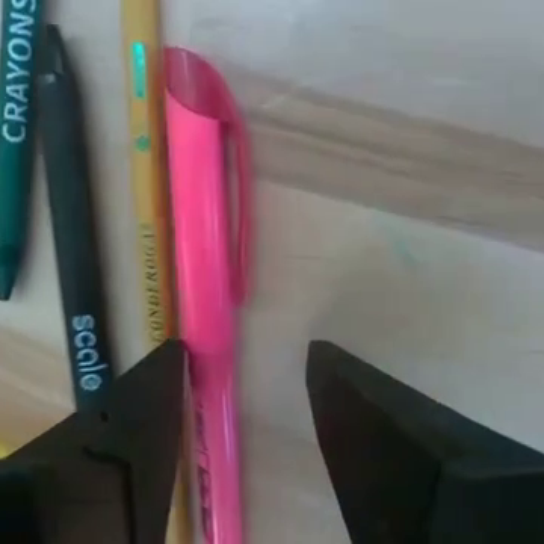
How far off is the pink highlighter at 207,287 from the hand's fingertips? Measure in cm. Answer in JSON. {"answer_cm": 1.8}
